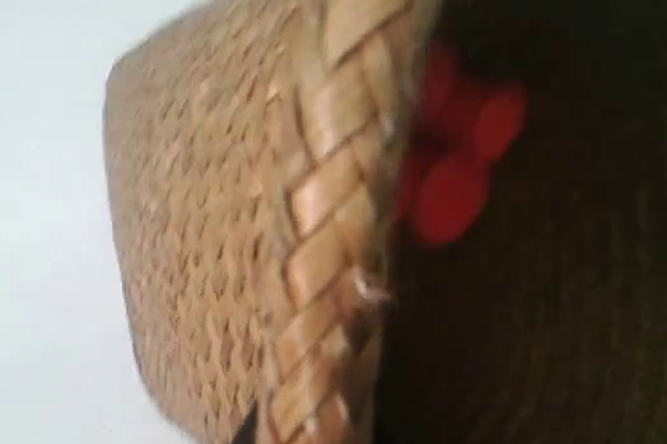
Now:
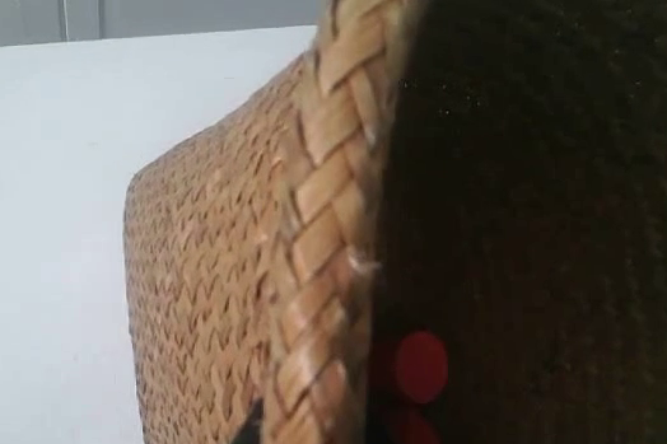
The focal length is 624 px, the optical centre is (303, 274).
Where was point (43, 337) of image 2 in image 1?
[14, 312]
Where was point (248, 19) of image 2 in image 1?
out of view
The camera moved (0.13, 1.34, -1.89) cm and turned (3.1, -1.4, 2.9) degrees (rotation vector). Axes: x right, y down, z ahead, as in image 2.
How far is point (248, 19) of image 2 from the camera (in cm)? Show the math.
Same point in image 1: out of view, so can't triangulate
Depth by eye ≈ 89.4 cm
